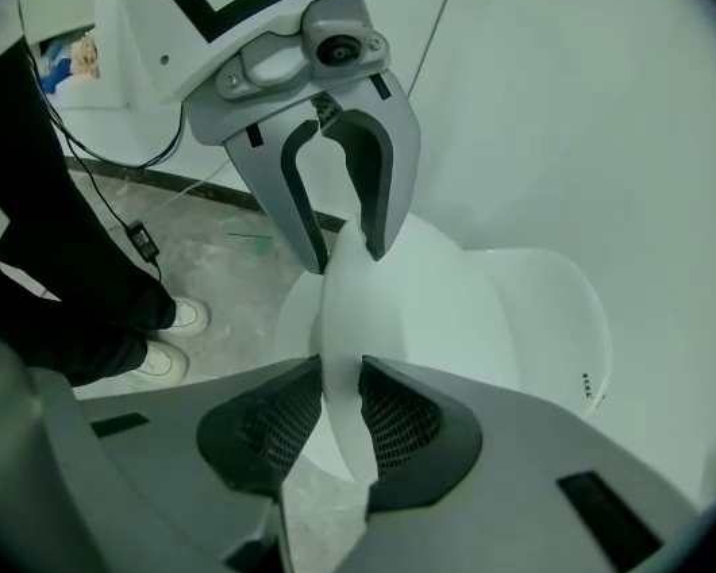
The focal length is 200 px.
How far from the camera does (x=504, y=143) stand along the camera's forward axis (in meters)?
0.482

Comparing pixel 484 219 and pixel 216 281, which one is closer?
pixel 216 281

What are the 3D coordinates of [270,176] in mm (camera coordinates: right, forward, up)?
(-43, 86, 54)

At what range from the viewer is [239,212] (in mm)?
669

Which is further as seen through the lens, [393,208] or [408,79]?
[408,79]

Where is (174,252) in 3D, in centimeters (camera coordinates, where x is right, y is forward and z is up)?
(-60.6, 52.5, 9.8)

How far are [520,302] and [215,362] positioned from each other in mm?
800

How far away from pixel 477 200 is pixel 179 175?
44.80 inches

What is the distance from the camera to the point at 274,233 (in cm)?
71.5

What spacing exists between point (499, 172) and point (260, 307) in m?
0.946

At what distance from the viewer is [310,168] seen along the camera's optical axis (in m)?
0.575

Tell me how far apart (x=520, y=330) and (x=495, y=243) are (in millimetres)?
570

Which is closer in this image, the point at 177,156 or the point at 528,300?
the point at 528,300

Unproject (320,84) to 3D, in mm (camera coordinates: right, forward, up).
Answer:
(-16, 65, 91)

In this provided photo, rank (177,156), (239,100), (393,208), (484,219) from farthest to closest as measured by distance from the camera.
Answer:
(484,219) → (177,156) → (393,208) → (239,100)

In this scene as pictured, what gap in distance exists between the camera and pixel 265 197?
0.303 feet

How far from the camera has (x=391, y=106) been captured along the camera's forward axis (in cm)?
7.9

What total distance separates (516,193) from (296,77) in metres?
0.945

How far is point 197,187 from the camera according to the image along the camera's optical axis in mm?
562

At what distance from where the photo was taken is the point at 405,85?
35.9 centimetres

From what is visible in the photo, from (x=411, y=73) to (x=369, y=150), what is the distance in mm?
500

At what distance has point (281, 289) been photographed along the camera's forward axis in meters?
0.671

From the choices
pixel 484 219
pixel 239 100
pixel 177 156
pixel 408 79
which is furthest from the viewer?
pixel 484 219
